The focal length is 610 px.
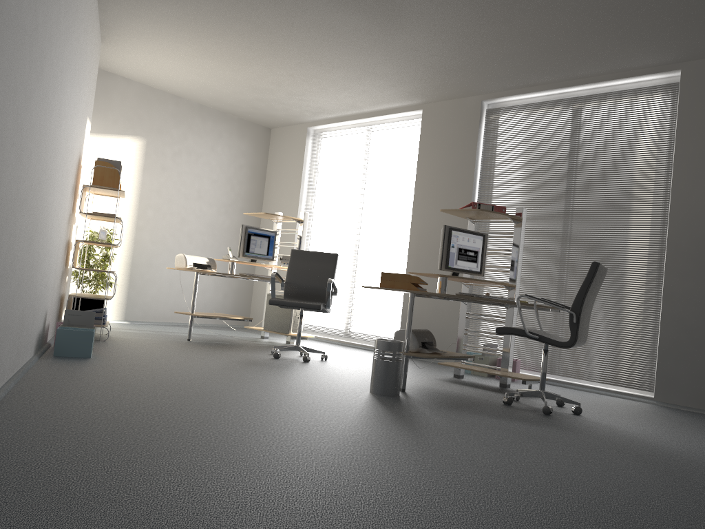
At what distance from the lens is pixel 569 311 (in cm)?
404

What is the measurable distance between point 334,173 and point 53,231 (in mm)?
4477

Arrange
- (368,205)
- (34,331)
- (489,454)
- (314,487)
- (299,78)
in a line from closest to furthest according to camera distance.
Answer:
(314,487), (489,454), (34,331), (299,78), (368,205)

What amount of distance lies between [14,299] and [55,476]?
1444 mm

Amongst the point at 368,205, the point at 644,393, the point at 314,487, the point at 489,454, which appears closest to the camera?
the point at 314,487

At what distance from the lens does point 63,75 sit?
150 inches

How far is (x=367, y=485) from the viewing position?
2146 mm

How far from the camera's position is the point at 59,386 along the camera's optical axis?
3273 millimetres

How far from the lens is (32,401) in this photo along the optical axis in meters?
2.87

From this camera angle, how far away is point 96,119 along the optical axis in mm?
7220

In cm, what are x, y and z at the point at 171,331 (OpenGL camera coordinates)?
(-211, -78, -710)

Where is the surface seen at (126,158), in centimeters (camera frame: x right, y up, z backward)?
(-278, 131, -751)

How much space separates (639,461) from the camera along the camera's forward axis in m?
2.97

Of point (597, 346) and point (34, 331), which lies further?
point (597, 346)

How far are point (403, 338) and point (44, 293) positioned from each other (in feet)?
8.37

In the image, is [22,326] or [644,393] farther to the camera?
[644,393]

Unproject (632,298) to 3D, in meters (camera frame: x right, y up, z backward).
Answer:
(2.52, -0.31, -5.51)

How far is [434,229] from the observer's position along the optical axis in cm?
697

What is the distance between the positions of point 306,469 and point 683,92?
4.89 metres

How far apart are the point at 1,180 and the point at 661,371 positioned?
16.6ft

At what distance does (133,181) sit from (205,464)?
20.0 ft

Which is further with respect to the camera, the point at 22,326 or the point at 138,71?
the point at 138,71

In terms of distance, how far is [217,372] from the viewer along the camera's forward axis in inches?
173
